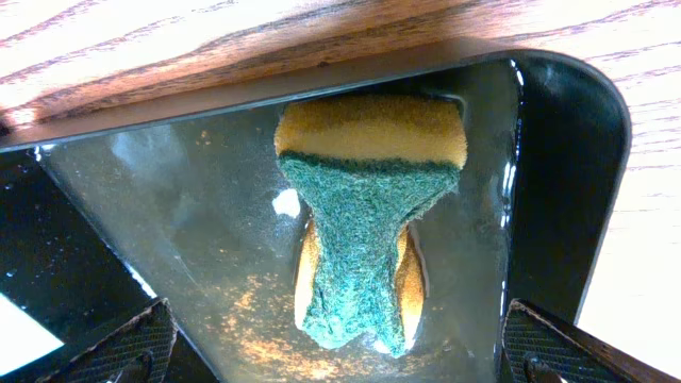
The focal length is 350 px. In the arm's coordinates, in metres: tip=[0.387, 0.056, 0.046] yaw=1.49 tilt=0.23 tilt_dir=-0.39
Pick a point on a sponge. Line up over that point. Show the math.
Sponge: at (372, 148)
Spot straight below the gripper: (347, 201)
Offset right in the image ≈ 0.008 m
Offset up in the image ≈ 0.038 m
Image right, in the arm's axes = (cos(yaw), sin(yaw)) = (cos(1.49), sin(1.49)) = (0.081, 0.997)
Image up, in the arm's axes = (-sin(yaw), cos(yaw)) = (-0.997, 0.081)
Move = offset right × image right + offset up × image up = 0.008 × (0.081, 0.997) + 0.038 × (-0.997, 0.081) = (-0.037, 0.011) m
Target = tip + move = (0.387, 0.056) + (-0.037, 0.011) = (0.350, 0.067) m
Length of the move = √((-0.037)² + 0.011²) = 0.039 m
Lined up already (within 0.02 m)? 0.039 ≥ 0.02, so no
